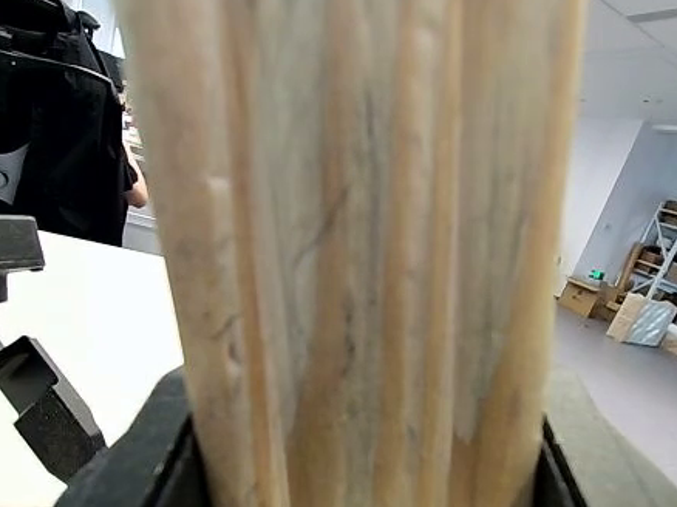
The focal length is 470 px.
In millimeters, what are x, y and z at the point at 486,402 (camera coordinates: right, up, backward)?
(19, -19, -58)

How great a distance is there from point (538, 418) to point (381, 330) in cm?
2.4

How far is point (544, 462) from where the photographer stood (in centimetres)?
5.7

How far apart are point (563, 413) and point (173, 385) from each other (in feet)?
0.19

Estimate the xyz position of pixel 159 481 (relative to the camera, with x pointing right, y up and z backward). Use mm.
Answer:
(-22, -28, -55)

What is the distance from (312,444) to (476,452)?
0.02 m

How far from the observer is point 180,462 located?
2.30 inches

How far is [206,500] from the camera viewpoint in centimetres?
6.3

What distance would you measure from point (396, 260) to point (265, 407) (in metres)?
0.03

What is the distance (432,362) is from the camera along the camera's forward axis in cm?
5.8

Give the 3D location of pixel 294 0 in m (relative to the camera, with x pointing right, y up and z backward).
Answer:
(-0.005, 0.027, -0.056)

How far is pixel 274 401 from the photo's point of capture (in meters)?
0.06

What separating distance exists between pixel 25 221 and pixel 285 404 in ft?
0.42

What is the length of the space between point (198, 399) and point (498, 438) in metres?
0.04

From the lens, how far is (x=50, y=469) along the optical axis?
7.34 inches

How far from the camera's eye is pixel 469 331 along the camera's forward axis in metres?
0.06

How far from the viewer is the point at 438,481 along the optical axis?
0.06 metres

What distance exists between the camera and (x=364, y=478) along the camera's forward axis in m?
0.06
